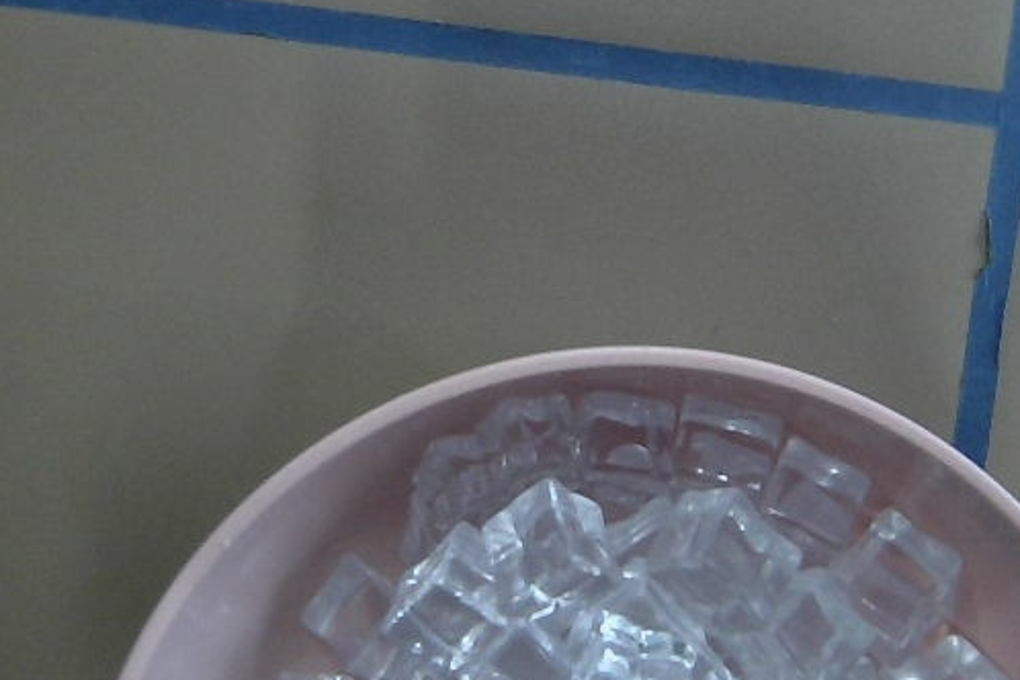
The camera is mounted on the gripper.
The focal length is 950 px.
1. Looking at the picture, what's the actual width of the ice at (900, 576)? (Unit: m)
approx. 0.026 m
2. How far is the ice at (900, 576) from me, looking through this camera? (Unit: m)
approx. 0.211 m
